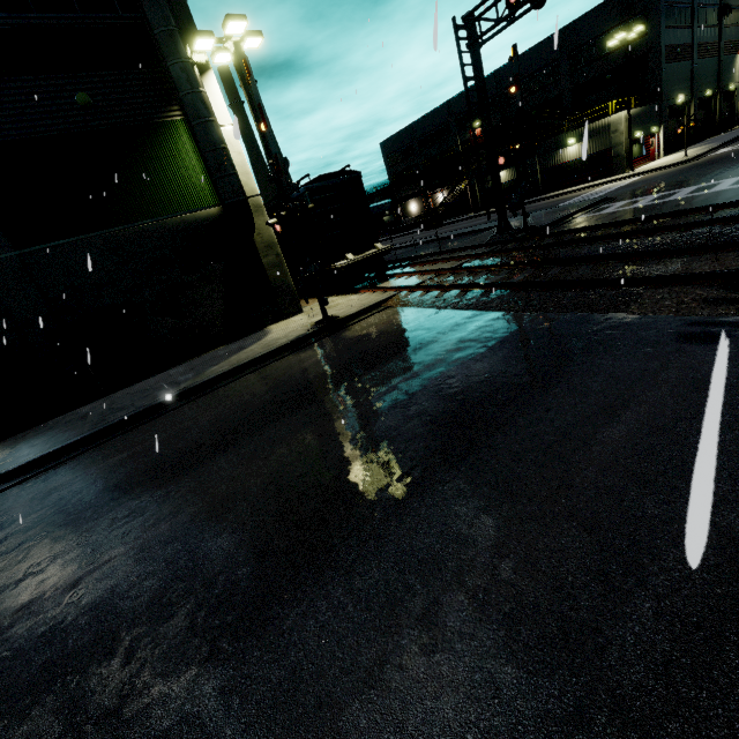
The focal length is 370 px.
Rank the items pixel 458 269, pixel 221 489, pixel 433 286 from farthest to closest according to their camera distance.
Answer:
pixel 458 269, pixel 433 286, pixel 221 489

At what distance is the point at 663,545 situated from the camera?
282 cm

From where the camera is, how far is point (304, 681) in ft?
8.87

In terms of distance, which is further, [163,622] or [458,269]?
[458,269]

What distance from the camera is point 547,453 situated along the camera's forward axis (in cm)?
410

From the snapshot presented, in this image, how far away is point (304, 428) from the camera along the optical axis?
6.47 m

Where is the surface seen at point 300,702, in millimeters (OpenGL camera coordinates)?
(-481, -2333, -2588)

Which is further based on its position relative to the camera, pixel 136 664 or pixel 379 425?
pixel 379 425

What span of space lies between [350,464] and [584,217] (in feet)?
64.4

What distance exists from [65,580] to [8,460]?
699 centimetres

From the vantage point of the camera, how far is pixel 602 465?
3705mm

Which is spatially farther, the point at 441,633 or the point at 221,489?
the point at 221,489

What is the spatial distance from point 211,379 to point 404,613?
9.19 m

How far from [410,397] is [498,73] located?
181 ft

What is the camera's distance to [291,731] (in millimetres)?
2449

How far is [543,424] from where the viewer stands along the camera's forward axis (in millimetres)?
4586

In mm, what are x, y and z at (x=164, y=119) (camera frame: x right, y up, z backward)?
(-7111, 8674, -12820)

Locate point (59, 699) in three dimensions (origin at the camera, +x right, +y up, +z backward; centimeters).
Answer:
(-266, -283, -317)

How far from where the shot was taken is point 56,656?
11.8 feet

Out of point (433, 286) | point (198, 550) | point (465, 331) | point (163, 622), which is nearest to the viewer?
point (163, 622)

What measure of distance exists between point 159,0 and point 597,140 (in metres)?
36.5

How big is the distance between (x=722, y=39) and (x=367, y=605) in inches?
2618

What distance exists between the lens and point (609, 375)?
16.8ft
